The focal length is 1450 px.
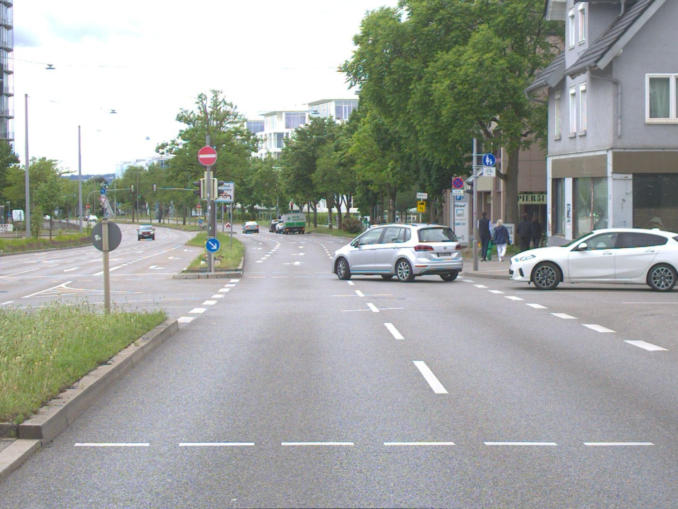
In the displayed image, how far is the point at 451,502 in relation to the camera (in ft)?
26.2

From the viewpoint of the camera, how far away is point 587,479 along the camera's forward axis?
8882mm

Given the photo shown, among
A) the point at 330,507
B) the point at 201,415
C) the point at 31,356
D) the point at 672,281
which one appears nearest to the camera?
the point at 330,507

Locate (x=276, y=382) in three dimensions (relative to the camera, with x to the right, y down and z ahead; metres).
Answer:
(-0.60, 1.21, 13.86)

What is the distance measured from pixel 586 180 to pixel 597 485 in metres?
42.1

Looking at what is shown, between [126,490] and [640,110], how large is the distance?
37149 millimetres

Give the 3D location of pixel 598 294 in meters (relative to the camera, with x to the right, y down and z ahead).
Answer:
(5.70, 0.88, 31.98)

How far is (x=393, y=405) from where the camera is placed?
12.3 meters

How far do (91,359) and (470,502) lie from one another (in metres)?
6.25

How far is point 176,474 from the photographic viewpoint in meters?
9.01

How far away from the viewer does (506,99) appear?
2290 inches

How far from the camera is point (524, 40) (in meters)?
59.0

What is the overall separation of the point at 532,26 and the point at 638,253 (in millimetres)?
27232

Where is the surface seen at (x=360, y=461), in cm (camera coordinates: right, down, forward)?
(14, 134, 947)

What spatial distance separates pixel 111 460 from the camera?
941 cm

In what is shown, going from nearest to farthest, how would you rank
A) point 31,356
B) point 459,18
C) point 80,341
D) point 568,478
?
point 568,478 → point 31,356 → point 80,341 → point 459,18

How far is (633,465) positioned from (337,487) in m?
2.05

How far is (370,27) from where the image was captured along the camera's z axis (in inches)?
2505

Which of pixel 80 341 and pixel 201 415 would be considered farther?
pixel 80 341

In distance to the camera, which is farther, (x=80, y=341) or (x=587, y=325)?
(x=587, y=325)

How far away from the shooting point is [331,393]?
43.0 ft

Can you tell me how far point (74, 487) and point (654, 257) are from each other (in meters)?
26.9

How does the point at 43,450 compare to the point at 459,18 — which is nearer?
the point at 43,450
